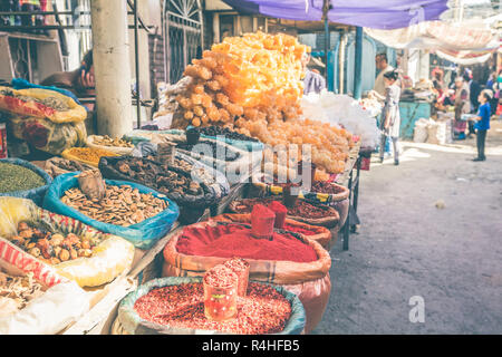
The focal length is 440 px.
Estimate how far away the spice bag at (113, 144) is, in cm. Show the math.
Endpoints: (87, 138), (133, 149)
Real size ≈ 32.9 cm
Size in pixels = sqrt((133 - 87)^2 + (149 - 138)^2) = 47 px
Distance = focal length * real size / size in pixels = 440 * 32.9 / 47 = 308.0 cm
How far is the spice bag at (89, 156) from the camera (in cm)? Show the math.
Endpoints: (61, 155), (118, 155)
Real size ≈ 35.4 cm
Size in pixels = 118 - 61 = 57 px
Distance = focal length * real size / size in pixels = 440 * 35.4 / 57 = 273.3 cm
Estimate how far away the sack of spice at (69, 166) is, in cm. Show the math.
Endpoints: (49, 174), (92, 166)
Real size ≈ 25.5 cm
Size in pixels = sqrt((92 - 49)^2 + (174 - 166)^2) = 44 px
Distance = focal length * real size / size in pixels = 440 * 25.5 / 44 = 255.0 cm
